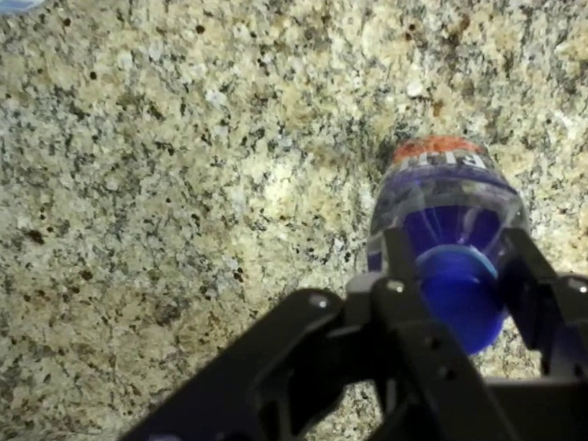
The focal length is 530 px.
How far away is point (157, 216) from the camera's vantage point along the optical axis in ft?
1.201

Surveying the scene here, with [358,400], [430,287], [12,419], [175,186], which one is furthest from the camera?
[12,419]

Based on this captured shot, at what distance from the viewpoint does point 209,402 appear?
91 millimetres

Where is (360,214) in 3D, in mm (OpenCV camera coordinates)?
(44, -4, 340)

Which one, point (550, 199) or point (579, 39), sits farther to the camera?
point (550, 199)

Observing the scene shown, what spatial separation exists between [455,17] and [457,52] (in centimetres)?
1.9

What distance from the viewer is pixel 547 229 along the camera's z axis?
32.0 centimetres

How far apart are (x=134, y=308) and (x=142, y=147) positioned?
0.382 ft

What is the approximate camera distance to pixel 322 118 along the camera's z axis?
0.326 m

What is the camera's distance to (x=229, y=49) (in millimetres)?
325

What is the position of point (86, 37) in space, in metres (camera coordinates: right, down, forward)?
(-0.124, -0.112, 0.339)

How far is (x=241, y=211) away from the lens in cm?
35.4

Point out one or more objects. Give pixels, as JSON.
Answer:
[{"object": "clear water bottle", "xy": [442, 190]}]

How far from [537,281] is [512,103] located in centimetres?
20.6

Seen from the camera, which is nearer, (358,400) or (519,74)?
(519,74)

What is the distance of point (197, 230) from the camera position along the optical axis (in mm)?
364

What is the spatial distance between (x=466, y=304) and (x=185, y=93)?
241mm

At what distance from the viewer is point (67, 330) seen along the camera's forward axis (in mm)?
405
